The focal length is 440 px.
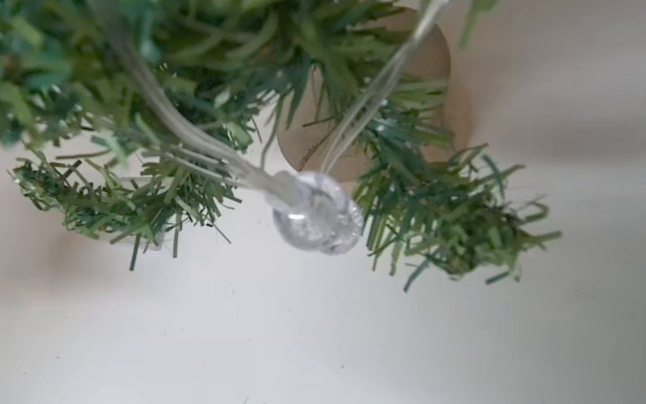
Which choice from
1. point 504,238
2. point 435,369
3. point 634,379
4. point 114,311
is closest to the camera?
point 504,238

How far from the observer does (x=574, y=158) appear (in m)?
0.241

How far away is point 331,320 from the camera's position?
0.261 m

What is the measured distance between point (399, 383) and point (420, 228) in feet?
0.412

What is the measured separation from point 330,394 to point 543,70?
19.1 cm

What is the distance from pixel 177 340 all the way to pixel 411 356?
164 mm

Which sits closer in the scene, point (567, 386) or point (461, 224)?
point (461, 224)

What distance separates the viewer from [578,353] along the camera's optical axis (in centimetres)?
21.2

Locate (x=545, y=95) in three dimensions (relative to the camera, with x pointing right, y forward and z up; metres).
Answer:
(0.105, 0.257, 0.048)

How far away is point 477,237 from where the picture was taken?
129mm

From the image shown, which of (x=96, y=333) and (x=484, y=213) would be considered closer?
(x=484, y=213)

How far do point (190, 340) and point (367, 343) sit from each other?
0.128 meters

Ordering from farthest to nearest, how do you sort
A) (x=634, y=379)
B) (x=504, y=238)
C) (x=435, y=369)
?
(x=435, y=369) > (x=634, y=379) > (x=504, y=238)

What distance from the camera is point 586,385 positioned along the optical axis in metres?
0.207

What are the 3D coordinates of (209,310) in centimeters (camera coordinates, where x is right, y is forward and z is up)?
(-8.0, 29.9, -7.1)

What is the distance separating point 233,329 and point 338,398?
8.2cm

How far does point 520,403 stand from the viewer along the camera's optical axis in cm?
21.3

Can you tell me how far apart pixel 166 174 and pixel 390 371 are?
0.157 meters

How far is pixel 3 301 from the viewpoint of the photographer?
1.384 ft

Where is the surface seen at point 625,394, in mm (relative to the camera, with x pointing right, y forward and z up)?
(116, 202, -73)

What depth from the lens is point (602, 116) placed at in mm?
243

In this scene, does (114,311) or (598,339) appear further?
(114,311)

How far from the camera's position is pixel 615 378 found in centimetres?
20.5
